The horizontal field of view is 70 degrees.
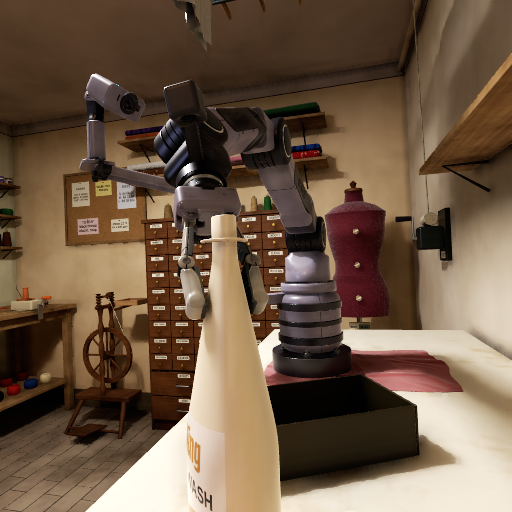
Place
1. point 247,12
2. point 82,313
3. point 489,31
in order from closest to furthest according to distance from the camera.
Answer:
point 489,31
point 247,12
point 82,313

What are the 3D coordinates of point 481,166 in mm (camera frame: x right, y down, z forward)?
(704, -279, 1130)

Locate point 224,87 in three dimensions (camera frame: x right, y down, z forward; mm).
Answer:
(-232, -1239, 2661)

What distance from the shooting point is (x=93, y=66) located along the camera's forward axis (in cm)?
231.2

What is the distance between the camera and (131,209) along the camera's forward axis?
2.881m

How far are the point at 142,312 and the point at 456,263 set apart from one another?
225.4 cm

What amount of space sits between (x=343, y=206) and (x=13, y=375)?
300.6cm

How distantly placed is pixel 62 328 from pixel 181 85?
3.140 metres

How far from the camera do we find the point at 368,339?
1.225m

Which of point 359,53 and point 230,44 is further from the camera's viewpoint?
point 359,53

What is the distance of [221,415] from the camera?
0.218 m

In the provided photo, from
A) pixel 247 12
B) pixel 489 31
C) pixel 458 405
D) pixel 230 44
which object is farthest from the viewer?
pixel 230 44

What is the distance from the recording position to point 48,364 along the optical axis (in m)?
3.084

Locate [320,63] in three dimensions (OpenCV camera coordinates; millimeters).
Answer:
(426, -1271, 2390)

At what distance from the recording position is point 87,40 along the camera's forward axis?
2.047 m

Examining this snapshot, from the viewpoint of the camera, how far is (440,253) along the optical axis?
5.254ft

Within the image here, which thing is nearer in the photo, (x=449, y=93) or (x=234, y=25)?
(x=449, y=93)

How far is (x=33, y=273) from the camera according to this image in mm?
3129

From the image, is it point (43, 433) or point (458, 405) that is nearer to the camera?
point (458, 405)

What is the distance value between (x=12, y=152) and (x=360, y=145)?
2.953m

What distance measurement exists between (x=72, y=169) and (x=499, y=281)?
3105 millimetres

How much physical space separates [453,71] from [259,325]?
1.637m

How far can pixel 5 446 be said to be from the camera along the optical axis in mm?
2349
